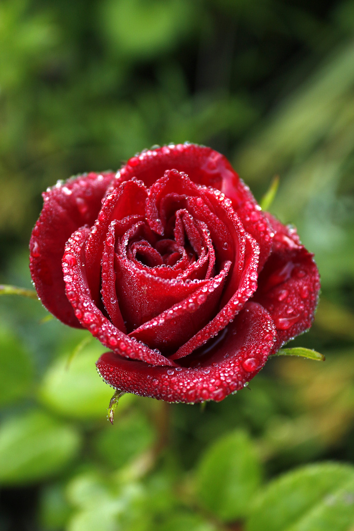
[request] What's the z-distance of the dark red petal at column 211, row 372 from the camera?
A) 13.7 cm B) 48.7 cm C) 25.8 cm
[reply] A
